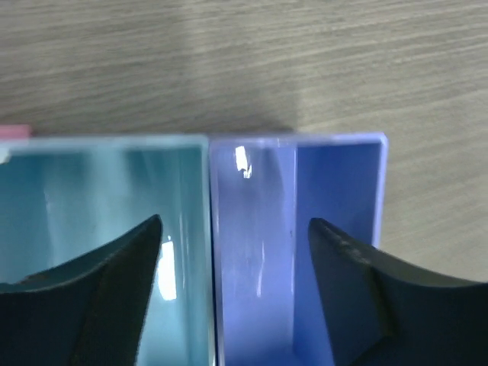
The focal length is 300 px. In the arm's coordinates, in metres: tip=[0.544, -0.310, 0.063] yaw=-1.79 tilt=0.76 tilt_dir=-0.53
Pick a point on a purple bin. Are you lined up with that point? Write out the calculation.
Purple bin: at (273, 182)
Going straight down, the gripper lands at: (222, 206)
Error right in the image ≈ 0.031 m
Error up in the image ≈ 0.014 m
Image right, in the arm's axes = (cos(yaw), sin(yaw)) = (cos(-1.79), sin(-1.79)) = (-0.217, -0.976)
Image up, in the arm's axes = (-sin(yaw), cos(yaw)) = (0.976, -0.217)
Move = error right × image right + error up × image up = 0.031 × (-0.217, -0.976) + 0.014 × (0.976, -0.217) = (0.007, -0.033) m
Goal = tip + move = (0.544, -0.310) + (0.007, -0.033) = (0.551, -0.343) m
Length of the move = √(0.007² + (-0.033)²) = 0.034 m
Lined up (within 0.02 m)? 0.034 ≥ 0.02, so no
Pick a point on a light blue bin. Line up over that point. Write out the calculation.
Light blue bin: at (73, 194)
Going straight down, the gripper lands at: (222, 206)
Error right in the image ≈ -0.080 m
Error up in the image ≈ 0.012 m
Image right, in the arm's axes = (cos(yaw), sin(yaw)) = (cos(-1.79), sin(-1.79)) = (-0.217, -0.976)
Image up, in the arm's axes = (-sin(yaw), cos(yaw)) = (0.976, -0.217)
Move = error right × image right + error up × image up = -0.080 × (-0.217, -0.976) + 0.012 × (0.976, -0.217) = (0.029, 0.075) m
Goal = tip + move = (0.544, -0.310) + (0.029, 0.075) = (0.573, -0.235) m
Length of the move = √(0.029² + 0.075²) = 0.080 m
Lined up before moving (within 0.02 m)? 0.080 ≥ 0.02, so no
